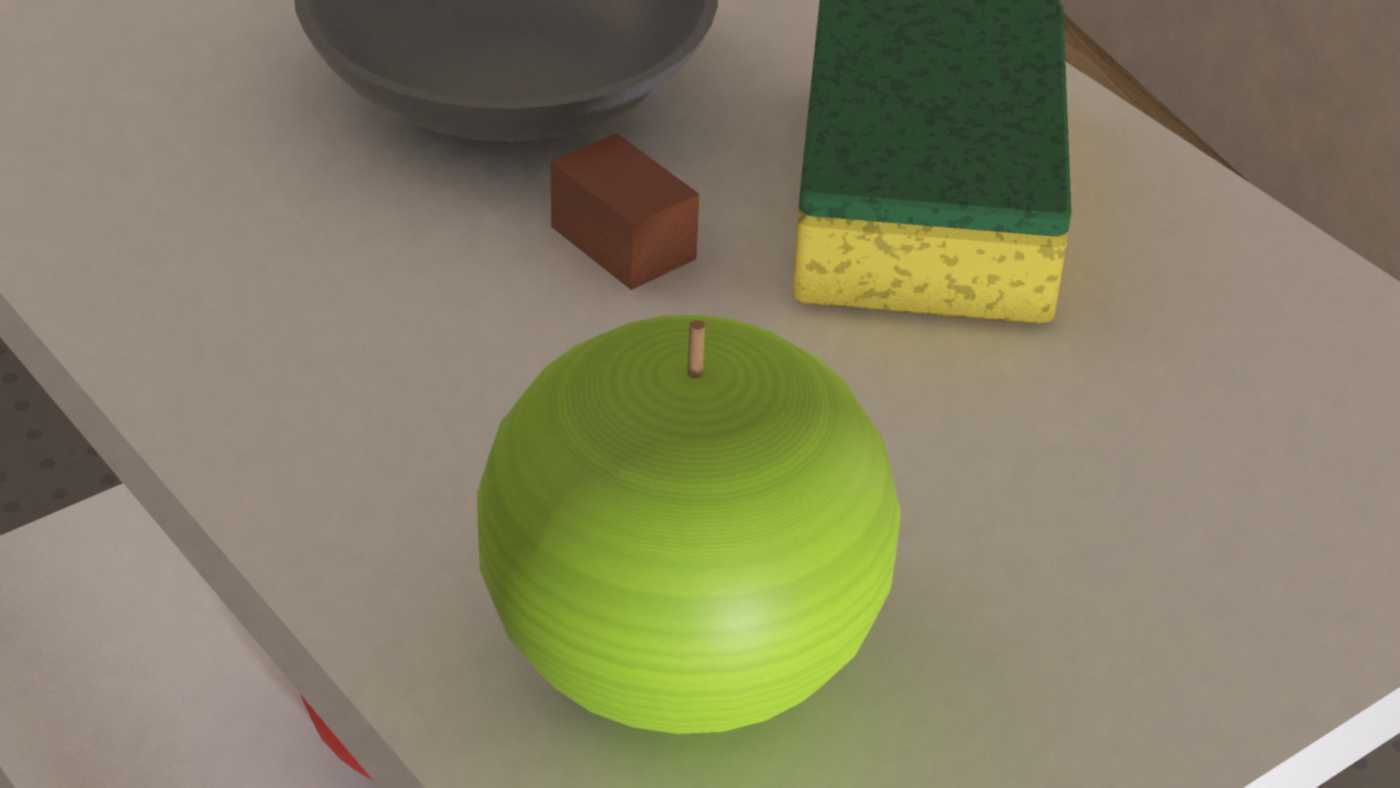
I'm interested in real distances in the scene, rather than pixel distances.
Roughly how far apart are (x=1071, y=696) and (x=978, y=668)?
0.017 metres

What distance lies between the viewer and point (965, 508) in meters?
0.481

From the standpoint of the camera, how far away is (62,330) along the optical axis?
51.2 centimetres

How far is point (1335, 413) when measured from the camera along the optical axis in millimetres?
507

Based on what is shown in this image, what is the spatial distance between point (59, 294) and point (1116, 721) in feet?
0.775

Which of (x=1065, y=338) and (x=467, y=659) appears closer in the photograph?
(x=467, y=659)

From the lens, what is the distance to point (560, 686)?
415 mm

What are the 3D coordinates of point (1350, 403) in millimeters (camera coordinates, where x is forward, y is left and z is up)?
(509, -133, -2)

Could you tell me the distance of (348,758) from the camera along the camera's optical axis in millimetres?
676

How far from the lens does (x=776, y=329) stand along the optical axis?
1.709 feet

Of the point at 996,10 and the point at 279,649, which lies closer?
the point at 279,649

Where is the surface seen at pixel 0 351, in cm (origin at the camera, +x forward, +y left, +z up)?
(153.5, 43.1, 2.6)

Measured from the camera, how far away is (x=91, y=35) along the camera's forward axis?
0.596 m

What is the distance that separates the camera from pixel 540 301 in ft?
1.723

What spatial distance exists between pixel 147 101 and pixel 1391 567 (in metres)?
0.296

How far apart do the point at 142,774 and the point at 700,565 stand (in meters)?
0.358

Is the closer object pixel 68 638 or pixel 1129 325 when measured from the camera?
pixel 1129 325

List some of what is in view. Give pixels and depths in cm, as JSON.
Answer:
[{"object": "block", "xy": [624, 210], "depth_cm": 52.1}]
